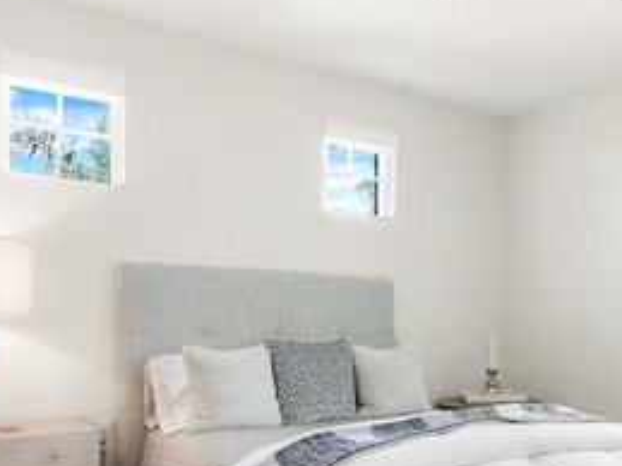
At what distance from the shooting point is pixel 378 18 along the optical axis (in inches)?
138

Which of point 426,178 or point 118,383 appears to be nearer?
point 118,383

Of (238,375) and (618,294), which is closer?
(238,375)

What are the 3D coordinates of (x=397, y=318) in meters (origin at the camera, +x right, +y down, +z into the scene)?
(0.59, 0.57, 4.37)

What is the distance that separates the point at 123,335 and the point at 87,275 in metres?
0.33

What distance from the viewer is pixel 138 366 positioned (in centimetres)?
346

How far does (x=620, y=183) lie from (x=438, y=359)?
166 centimetres

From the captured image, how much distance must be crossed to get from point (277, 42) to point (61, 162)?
1273 mm

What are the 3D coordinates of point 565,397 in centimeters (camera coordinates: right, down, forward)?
(172, 111, 422)

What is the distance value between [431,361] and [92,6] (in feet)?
9.15

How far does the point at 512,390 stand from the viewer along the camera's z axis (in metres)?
4.55

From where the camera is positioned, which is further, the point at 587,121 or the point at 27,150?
the point at 587,121

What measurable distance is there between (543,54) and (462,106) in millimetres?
1068

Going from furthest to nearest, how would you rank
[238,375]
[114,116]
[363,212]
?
[363,212]
[114,116]
[238,375]

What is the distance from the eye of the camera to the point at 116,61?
12.2 ft

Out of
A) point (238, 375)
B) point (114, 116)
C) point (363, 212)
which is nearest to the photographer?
point (238, 375)

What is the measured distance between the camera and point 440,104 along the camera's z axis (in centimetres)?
476

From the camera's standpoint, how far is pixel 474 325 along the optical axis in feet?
15.4

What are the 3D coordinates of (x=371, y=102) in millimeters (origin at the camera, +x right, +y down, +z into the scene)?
(421, -814, 4455)

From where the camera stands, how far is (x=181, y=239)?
373 cm

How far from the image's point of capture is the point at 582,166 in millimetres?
4293

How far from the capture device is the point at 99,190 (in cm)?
358

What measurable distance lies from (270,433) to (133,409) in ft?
2.97
